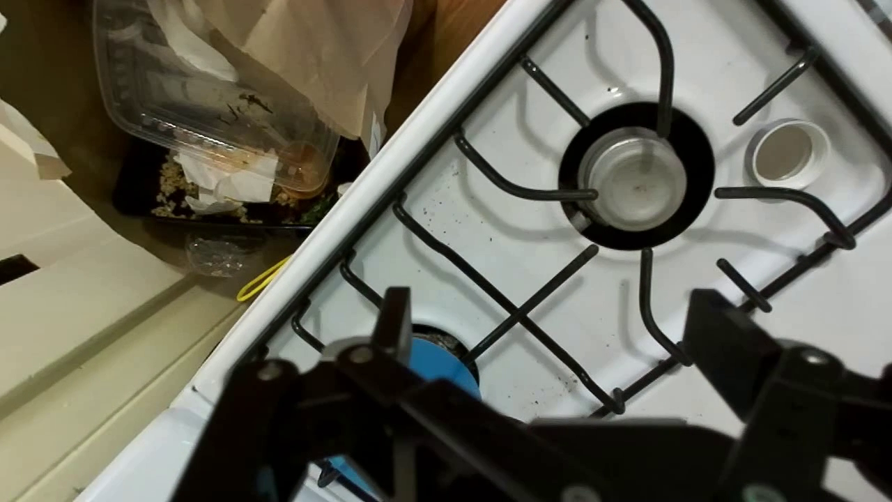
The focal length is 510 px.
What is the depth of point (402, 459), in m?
0.097
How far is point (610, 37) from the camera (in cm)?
31.8
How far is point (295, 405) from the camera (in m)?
0.106
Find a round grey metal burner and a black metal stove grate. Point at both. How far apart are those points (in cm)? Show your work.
Round grey metal burner: at (630, 166), depth ~ 32.6 cm
Black metal stove grate: at (840, 236), depth ~ 29.5 cm
Difference in the image plane ~ 11.9 cm
Depth difference = 32.6 - 29.5 = 3.1 cm
Total distance = sqrt(difference in the image plane**2 + depth difference**2) = sqrt(11.9**2 + 3.1**2) = 12.3 cm
